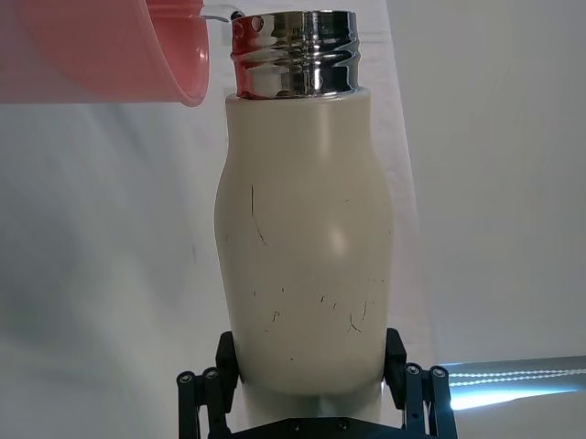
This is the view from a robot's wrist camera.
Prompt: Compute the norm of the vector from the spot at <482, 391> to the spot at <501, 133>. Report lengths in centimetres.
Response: 55.3

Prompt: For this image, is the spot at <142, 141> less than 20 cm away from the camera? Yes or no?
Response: no

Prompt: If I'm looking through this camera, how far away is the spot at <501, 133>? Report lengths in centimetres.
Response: 71.7

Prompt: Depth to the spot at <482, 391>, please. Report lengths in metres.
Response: 0.779

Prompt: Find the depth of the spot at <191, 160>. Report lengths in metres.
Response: 0.398

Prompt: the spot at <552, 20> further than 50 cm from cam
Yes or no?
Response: yes

